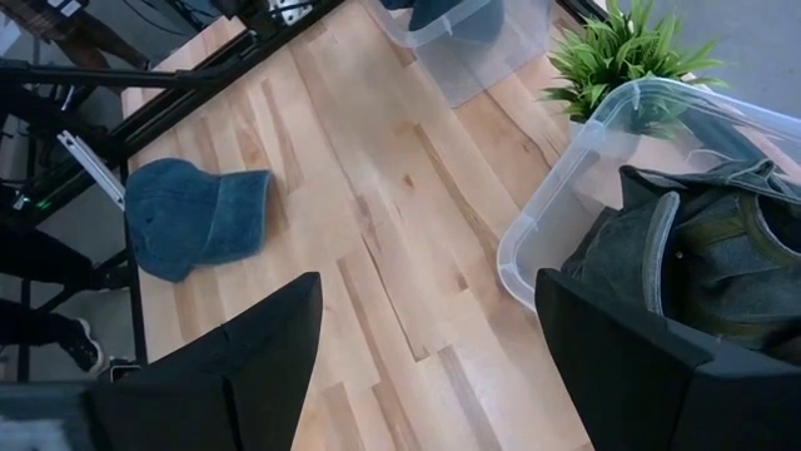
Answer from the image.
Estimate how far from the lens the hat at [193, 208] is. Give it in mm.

I'd say 541 millimetres.

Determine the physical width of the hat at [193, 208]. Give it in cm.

18.2 centimetres wide.

